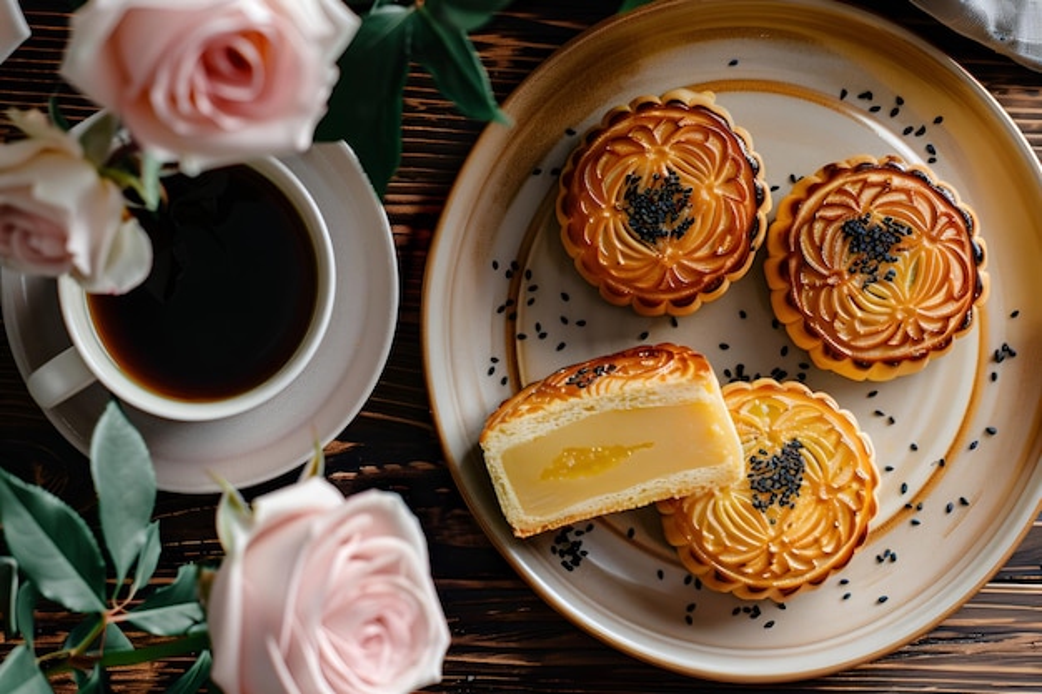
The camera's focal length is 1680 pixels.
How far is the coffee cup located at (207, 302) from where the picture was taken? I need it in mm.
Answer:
537 mm
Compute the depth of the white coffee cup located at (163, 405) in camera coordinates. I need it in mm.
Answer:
524 mm
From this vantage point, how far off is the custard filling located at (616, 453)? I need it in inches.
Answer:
22.8 in
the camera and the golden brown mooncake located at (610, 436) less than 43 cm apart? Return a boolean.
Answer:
false
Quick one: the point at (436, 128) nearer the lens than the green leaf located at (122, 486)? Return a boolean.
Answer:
false
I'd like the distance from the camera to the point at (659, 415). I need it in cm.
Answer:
57.6 cm
